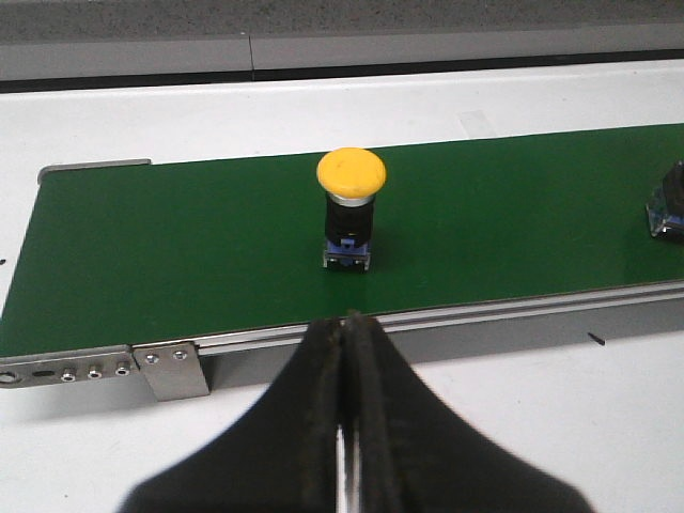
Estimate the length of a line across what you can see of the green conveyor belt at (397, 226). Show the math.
Physical size ~ 42.6 cm
Edge pixels: (18, 266), (645, 201)
Size in the image = sqrt((645 - 18)**2 + (266 - 201)**2) = 630 px
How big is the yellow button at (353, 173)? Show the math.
Physical size ~ 3.6 cm
Edge pixels: (317, 173), (385, 173)
Size in the image = 385 - 317 = 68 px
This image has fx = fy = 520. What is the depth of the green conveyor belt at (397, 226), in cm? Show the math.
Distance = focal length * physical size / size in the image = 520 * 42.6 / 630 = 35.2 cm
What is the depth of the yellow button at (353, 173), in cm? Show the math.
Distance = focal length * physical size / size in the image = 520 * 3.6 / 68 = 27.5 cm
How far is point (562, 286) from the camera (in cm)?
33.0
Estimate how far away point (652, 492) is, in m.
0.32
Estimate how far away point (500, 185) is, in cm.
38.9
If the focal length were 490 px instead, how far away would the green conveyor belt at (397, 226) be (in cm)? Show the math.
Distance = focal length * physical size / size in the image = 490 * 42.6 / 630 = 33.1 cm
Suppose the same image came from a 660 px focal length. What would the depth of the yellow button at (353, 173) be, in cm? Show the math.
Distance = focal length * physical size / size in the image = 660 * 3.6 / 68 = 34.9 cm
